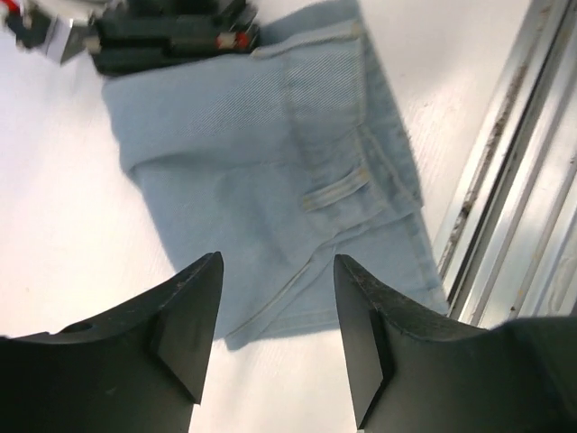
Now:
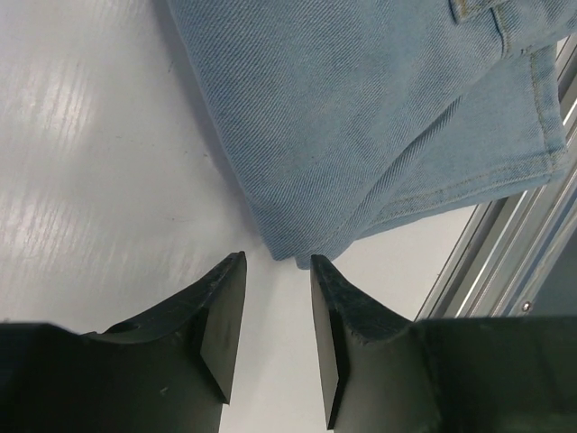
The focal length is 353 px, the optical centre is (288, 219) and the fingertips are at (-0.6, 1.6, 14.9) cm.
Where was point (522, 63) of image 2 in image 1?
[398, 225]
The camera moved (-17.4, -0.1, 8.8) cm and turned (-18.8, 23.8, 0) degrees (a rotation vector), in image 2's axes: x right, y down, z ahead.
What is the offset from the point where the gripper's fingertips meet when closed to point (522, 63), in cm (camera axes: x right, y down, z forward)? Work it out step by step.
In image 1: (398, 225)
Lens distortion: small
With the camera's turn undone = (398, 225) rotated by (18.8, -23.8, 0) degrees = (248, 106)
Parallax in x = 248 - 522 = -274 px
Pixels from centre = 248 - 288 = -40 px
Depth = (focal length * move right - pixels from centre * move ahead) / parallax = (353 * (-17.4) - (-40) * 8.8) / (-274) = (-6142.2 - (-352)) / (-274) = -5790.2 / (-274) = 21.1 cm
Right of the camera: about 14.2 cm
Down from the camera: about -9.4 cm
Offset = (right, down, depth) - fingertips = (14.2, -9.4, 21.1) - (-0.6, 1.6, 14.9) = (14.8, -11.0, 6.2) cm
Between the fingers? no
